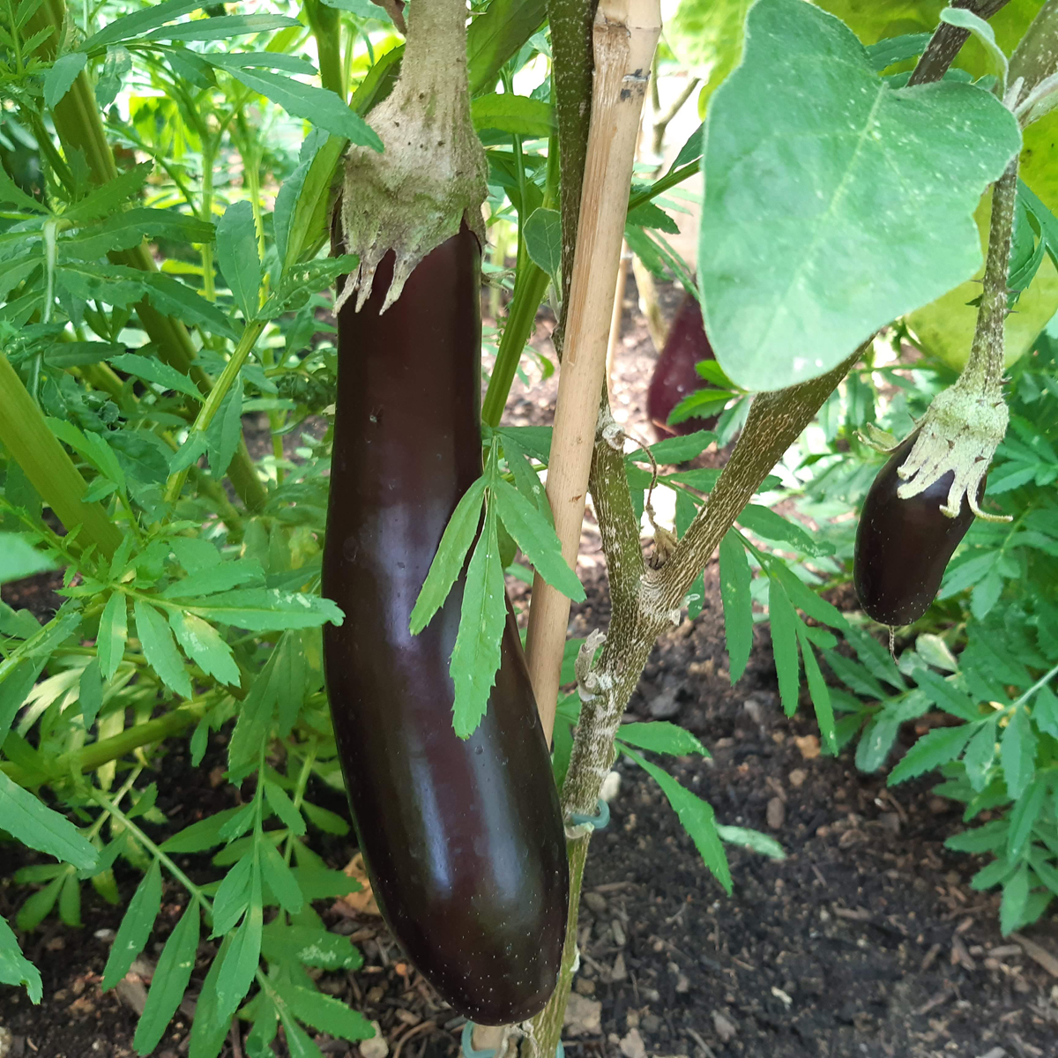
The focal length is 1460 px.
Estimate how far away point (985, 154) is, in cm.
30.0
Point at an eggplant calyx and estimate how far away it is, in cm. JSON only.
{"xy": [957, 448], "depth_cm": 40.7}
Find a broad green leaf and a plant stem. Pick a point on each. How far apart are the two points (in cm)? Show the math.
Broad green leaf: at (478, 631), depth ~ 39.7 cm
Plant stem: at (994, 292), depth ~ 38.0 cm
Offset in the image plane ~ 16.2 cm
Depth offset = 39.7 - 38.0 = 1.7 cm
Total distance = sqrt(offset in the image plane**2 + depth offset**2) = sqrt(16.2**2 + 1.7**2) = 16.3 cm
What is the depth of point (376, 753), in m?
0.430
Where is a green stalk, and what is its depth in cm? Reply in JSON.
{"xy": [216, 400], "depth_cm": 47.1}
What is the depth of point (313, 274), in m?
0.432
